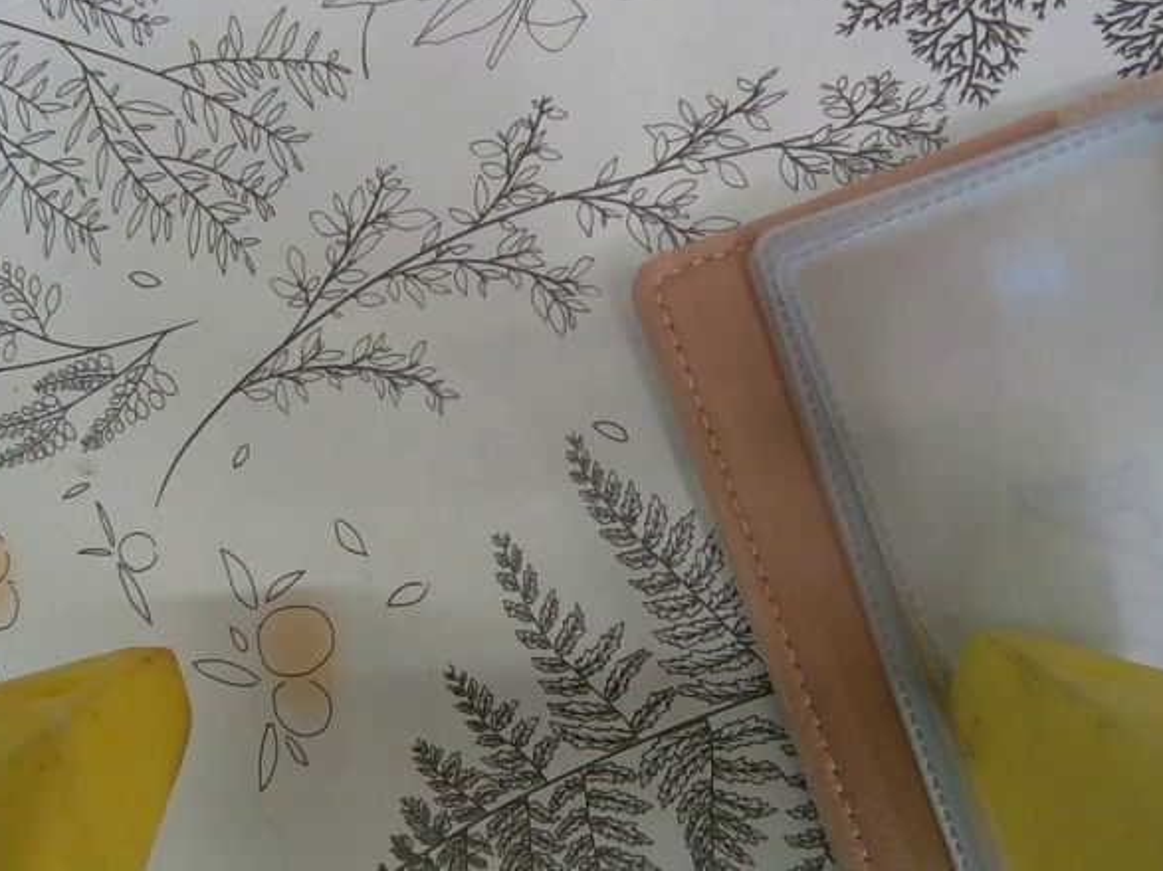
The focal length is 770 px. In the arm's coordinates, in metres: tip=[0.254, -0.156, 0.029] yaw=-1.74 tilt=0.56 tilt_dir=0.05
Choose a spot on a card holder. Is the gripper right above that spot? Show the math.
Card holder: at (918, 387)
Where the gripper would land: (584, 646)
Gap right in the picture: about 0.045 m
Gap up in the picture: about 0.036 m
Picture right, in the arm's axes = (cos(yaw), sin(yaw)) = (cos(-1.74), sin(-1.74)) = (-0.168, -0.986)
Picture up, in the arm's axes = (-sin(yaw), cos(yaw)) = (0.986, -0.168)
Move = gap right * picture right + gap up * picture up = 0.045 * (-0.168, -0.986) + 0.036 * (0.986, -0.168) = (0.028, -0.050) m
Goal = tip + move = (0.254, -0.156) + (0.028, -0.050) = (0.282, -0.206) m
Distance to move = sqrt(0.028^2 + (-0.050)^2) = 0.057 m
Lined up (within 0.02 m)? 0.057 >= 0.02, so no
